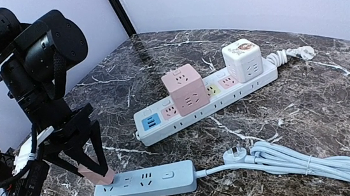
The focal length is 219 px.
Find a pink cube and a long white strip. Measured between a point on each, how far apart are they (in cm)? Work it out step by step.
Pink cube: pixel (185, 88), depth: about 35.0 cm
Long white strip: pixel (218, 103), depth: about 38.8 cm
Gap in the image plane: about 6.8 cm
Depth gap = 38.8 - 35.0 = 3.8 cm
Distance = sqrt(gap in the image plane^2 + depth gap^2) = sqrt(6.8^2 + 3.8^2) = 7.8 cm
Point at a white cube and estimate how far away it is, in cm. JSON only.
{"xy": [242, 60], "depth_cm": 34.3}
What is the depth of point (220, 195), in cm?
29.1
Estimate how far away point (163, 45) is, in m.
0.698
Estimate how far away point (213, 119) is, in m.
0.393
